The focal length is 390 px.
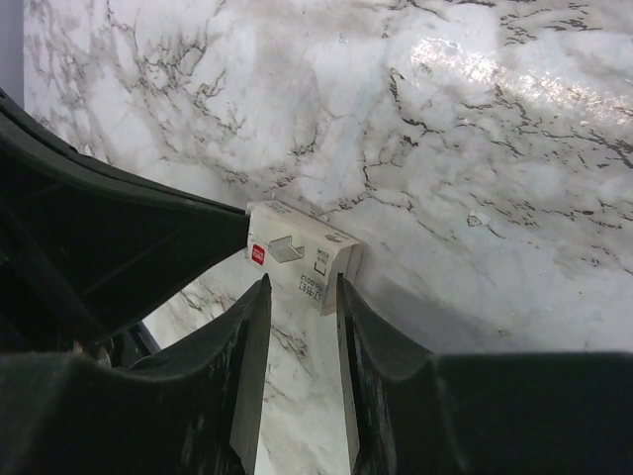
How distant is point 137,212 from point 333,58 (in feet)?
0.331

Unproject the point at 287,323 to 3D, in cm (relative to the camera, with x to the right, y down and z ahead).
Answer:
(-1.6, 4.3, 20.1)

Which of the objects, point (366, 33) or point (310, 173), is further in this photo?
point (310, 173)

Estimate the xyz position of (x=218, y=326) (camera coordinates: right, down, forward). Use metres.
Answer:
(-0.026, 0.022, 0.100)

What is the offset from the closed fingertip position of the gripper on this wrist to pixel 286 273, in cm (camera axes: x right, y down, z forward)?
(-0.8, -0.5, 2.4)

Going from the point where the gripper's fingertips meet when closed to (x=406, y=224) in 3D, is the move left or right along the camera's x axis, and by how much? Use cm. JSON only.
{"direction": "right", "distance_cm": 3.9}

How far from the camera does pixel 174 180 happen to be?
10.29 inches

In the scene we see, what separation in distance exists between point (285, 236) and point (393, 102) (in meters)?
0.069

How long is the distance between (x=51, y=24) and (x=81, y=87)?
0.099m

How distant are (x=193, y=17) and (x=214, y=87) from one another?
4.7cm

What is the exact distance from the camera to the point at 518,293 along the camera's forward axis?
12.4 cm

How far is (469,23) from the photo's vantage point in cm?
12.4

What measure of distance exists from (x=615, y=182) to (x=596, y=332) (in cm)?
4.3

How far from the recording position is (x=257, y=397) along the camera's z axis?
116 millimetres

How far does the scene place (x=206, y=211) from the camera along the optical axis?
16.8cm

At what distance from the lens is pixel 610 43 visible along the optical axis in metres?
0.101

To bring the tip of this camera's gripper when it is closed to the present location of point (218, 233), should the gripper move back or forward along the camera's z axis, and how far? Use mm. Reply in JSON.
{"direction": "forward", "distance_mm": 27}

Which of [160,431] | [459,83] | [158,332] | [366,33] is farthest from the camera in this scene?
[158,332]

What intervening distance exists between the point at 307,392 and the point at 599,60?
17.7 centimetres

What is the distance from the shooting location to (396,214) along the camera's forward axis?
0.494ft

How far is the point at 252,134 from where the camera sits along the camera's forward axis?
0.662ft

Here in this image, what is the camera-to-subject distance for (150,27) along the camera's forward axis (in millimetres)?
259

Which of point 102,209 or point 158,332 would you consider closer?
point 102,209

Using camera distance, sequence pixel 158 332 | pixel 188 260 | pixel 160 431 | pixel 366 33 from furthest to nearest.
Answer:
pixel 158 332 → pixel 188 260 → pixel 366 33 → pixel 160 431

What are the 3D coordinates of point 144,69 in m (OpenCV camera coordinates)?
(-0.123, -0.120, 0.272)

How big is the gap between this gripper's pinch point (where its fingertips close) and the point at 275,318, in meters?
0.064

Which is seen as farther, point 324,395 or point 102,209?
point 324,395
